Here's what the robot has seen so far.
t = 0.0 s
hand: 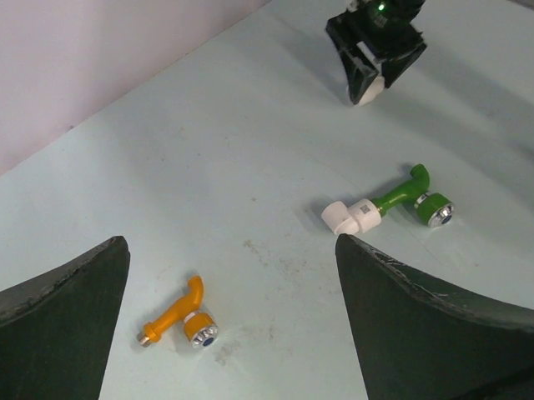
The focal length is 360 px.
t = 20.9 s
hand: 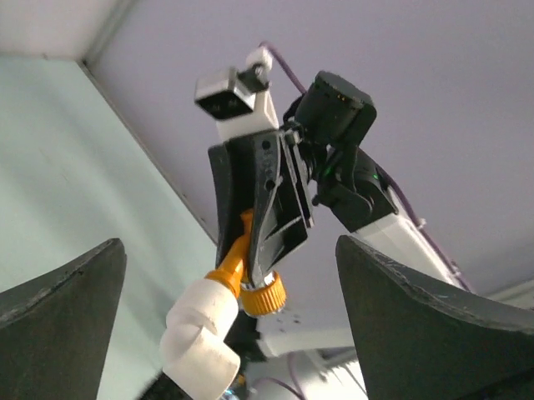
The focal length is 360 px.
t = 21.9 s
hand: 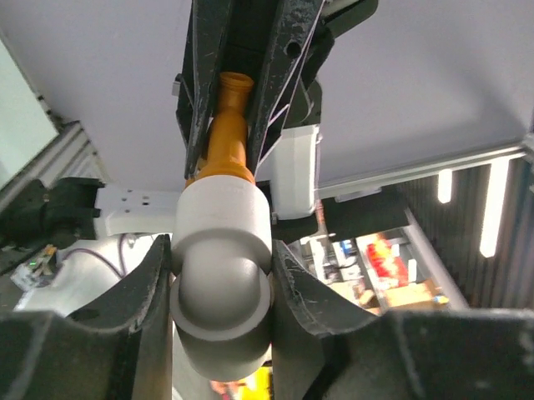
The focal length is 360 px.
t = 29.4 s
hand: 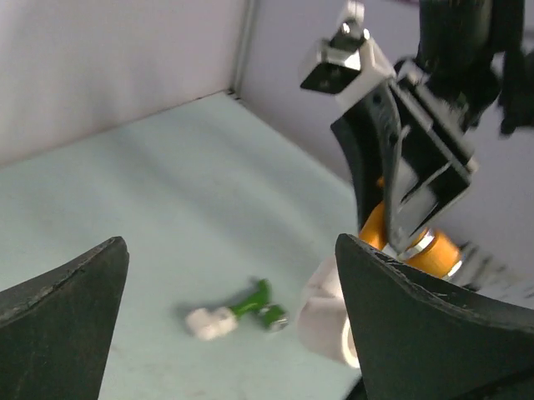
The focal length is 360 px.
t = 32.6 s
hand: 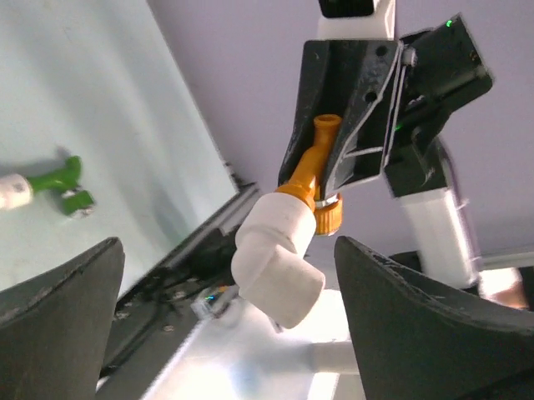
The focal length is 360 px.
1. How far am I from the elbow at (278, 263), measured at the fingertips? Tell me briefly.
The elbow at (278, 263) lies roughly 3.4 cm from the fingertips.
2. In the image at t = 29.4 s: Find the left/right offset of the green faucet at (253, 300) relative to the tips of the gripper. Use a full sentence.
Seen from the wrist camera, the green faucet at (253, 300) is offset from the fingertips by 3.3 cm right.
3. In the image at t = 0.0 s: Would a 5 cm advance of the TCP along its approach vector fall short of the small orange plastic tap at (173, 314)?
Yes.
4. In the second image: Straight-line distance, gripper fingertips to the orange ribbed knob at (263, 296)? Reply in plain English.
Straight-line range from the fingertips to the orange ribbed knob at (263, 296): 15.7 cm.
